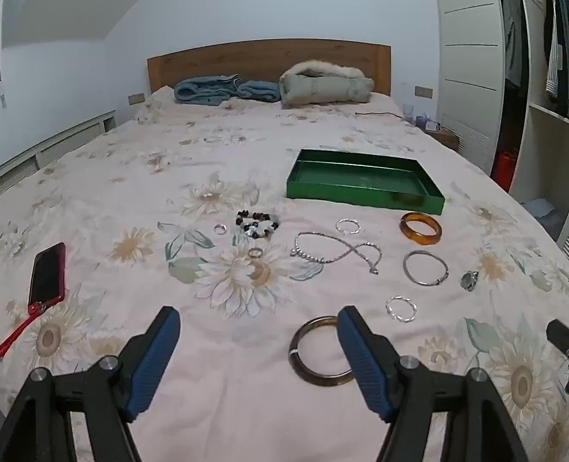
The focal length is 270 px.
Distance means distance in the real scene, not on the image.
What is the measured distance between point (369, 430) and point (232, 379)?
0.428ft

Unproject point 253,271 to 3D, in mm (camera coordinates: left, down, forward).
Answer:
(37, 49, 320)

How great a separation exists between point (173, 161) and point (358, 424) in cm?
73.7

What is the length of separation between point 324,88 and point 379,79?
0.673 metres

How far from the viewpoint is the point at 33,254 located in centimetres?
34.3

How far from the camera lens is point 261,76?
1.690 metres

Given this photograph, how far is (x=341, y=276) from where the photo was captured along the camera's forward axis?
0.317 meters

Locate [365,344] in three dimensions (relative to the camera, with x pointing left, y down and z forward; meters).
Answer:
(-0.029, 0.039, 0.085)

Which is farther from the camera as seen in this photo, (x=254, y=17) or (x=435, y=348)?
(x=254, y=17)

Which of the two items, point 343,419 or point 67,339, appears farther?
point 67,339

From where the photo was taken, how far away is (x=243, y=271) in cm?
31.8

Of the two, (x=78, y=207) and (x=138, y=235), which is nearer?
(x=138, y=235)

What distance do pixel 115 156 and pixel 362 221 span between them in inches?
35.19

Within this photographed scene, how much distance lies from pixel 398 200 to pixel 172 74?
1.997 meters

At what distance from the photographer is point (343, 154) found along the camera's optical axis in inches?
24.76

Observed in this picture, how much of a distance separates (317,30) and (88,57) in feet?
5.958

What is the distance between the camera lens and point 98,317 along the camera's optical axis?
24.2 cm

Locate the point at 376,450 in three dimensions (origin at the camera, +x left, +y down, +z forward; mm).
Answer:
(-80, 172, 148)

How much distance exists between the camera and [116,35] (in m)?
1.442

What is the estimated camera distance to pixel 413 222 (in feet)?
1.367

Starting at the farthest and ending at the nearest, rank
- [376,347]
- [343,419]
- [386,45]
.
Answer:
[386,45]
[343,419]
[376,347]

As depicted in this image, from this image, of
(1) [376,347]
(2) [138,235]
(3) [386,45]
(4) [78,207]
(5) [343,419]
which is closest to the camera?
(1) [376,347]

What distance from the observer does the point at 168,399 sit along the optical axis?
0.603 ft
